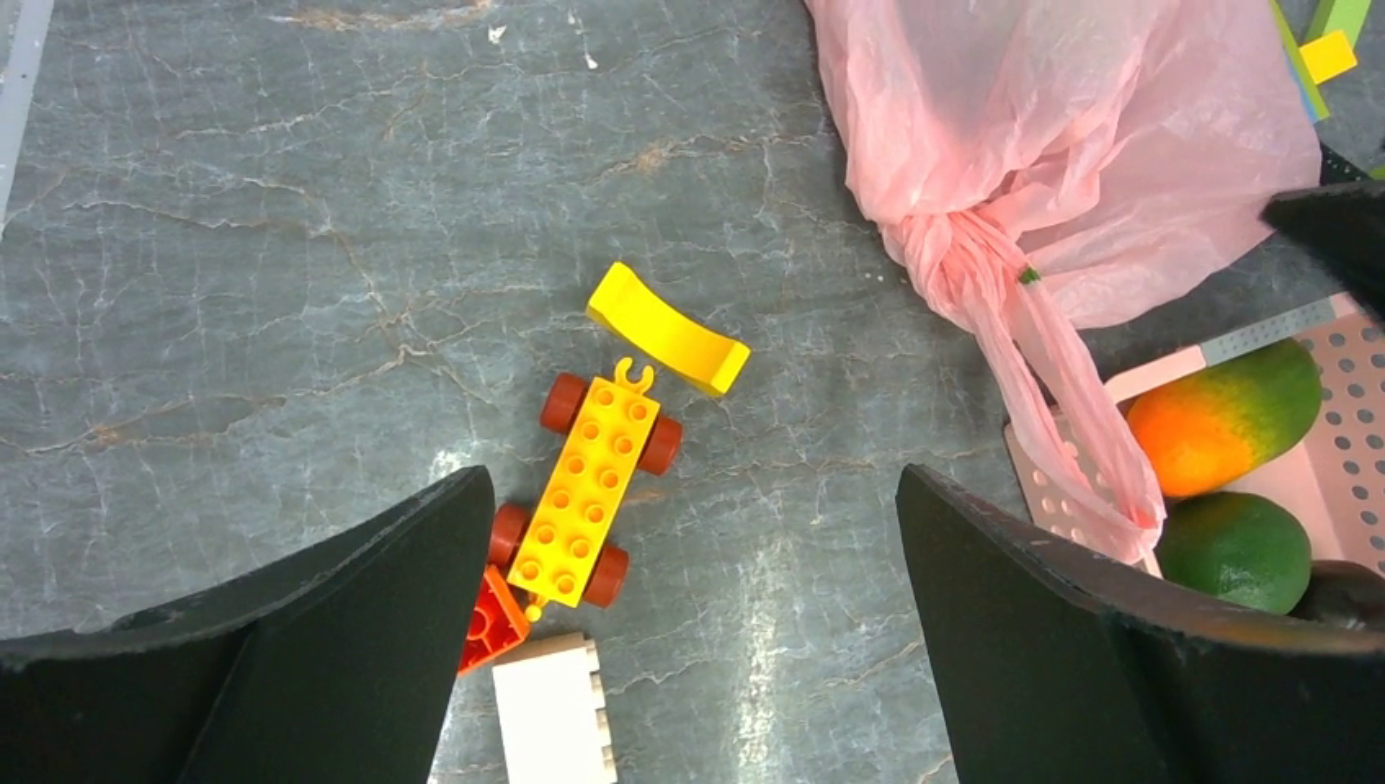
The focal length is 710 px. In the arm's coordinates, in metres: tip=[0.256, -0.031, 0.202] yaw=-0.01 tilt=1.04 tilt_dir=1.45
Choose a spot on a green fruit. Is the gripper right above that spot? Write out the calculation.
Green fruit: pixel (1233, 554)
Going straight down, the gripper lands at: (626, 490)
Offset right in the picture ≈ 0.287 m
Offset up in the picture ≈ -0.031 m
Picture right, in the arm's axes = (cos(yaw), sin(yaw)) = (cos(-0.01), sin(-0.01)) = (1.000, -0.010)
Picture up, in the arm's axes = (-sin(yaw), cos(yaw)) = (0.010, 1.000)
Move = offset right × picture right + offset up × picture up = 0.287 × (1.000, -0.010) + (-0.031) × (0.010, 1.000) = (0.287, -0.034) m
Goal = tip + move = (0.256, -0.031) + (0.287, -0.034) = (0.543, -0.065) m
Length of the move = √(0.287² + (-0.034)²) = 0.289 m
Lined up (within 0.02 m)? 0.289 ≥ 0.02, so no
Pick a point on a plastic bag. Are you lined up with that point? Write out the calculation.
Plastic bag: pixel (1080, 131)
Going straight down, the gripper lands at: (626, 490)
Offset right in the picture ≈ 0.171 m
Offset up in the picture ≈ 0.141 m
Picture right, in the arm's axes = (cos(yaw), sin(yaw)) = (cos(-0.01), sin(-0.01)) = (1.000, -0.010)
Picture up, in the arm's axes = (-sin(yaw), cos(yaw)) = (0.010, 1.000)
Move = offset right × picture right + offset up × picture up = 0.171 × (1.000, -0.010) + 0.141 × (0.010, 1.000) = (0.172, 0.139) m
Goal = tip + move = (0.256, -0.031) + (0.172, 0.139) = (0.428, 0.108) m
Length of the move = √(0.172² + 0.139²) = 0.221 m
Lined up (within 0.02 m)? 0.221 ≥ 0.02, so no
